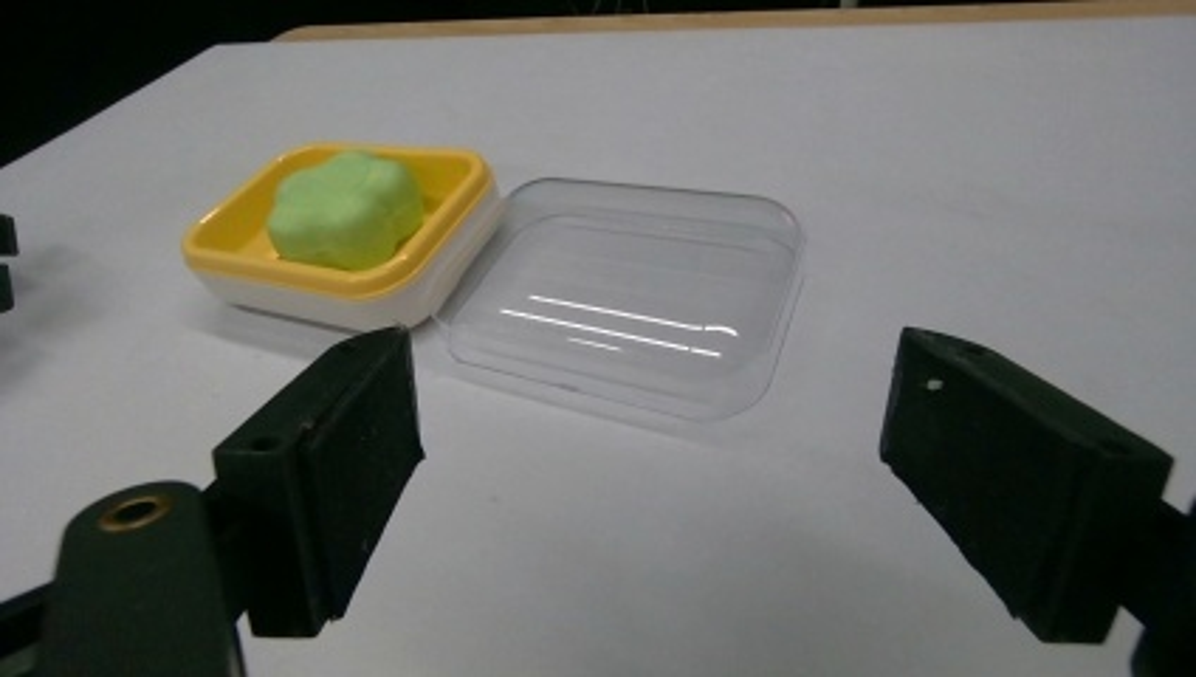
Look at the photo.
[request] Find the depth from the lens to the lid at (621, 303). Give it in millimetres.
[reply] 245 millimetres.
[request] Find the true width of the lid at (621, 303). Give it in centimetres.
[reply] 13.5 centimetres, roughly.
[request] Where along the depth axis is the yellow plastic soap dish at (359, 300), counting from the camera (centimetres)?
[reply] I'd say 23.2 centimetres.
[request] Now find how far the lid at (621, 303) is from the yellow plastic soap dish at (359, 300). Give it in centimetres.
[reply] It comes to 10.1 centimetres.
